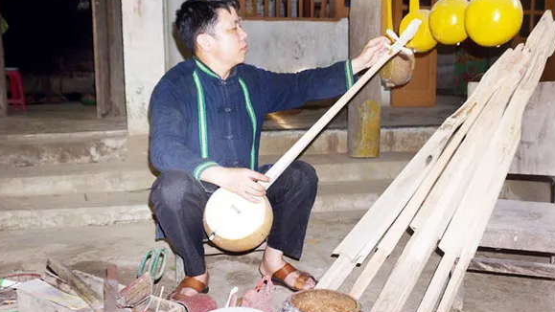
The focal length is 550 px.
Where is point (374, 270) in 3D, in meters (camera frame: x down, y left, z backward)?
(0.45, -0.38, -2.16)

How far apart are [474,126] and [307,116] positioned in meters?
4.06

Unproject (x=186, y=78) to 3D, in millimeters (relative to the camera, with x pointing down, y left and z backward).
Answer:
(-355, 419, -2543)

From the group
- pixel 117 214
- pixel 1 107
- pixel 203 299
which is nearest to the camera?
pixel 203 299

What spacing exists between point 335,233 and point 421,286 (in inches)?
39.0

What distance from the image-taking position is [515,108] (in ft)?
7.69

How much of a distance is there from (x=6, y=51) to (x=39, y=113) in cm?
427

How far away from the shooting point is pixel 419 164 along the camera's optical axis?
8.37 feet

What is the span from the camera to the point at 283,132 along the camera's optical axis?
493 cm

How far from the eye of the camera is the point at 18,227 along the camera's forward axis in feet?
12.4

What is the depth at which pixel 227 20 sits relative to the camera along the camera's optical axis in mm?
2489

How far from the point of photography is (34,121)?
19.7 ft

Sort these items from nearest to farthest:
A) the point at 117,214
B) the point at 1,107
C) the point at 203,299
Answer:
the point at 203,299 < the point at 117,214 < the point at 1,107

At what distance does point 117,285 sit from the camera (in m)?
1.84

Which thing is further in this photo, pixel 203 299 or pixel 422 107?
pixel 422 107

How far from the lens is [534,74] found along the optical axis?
2.51 meters

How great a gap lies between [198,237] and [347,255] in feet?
2.17

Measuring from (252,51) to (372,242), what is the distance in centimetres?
579

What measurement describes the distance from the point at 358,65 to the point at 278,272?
3.53 ft

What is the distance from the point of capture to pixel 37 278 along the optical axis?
7.74 feet

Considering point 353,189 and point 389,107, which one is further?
point 389,107

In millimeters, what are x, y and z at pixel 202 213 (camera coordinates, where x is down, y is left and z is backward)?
(252, 324, -2400)

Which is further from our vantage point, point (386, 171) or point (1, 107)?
point (1, 107)
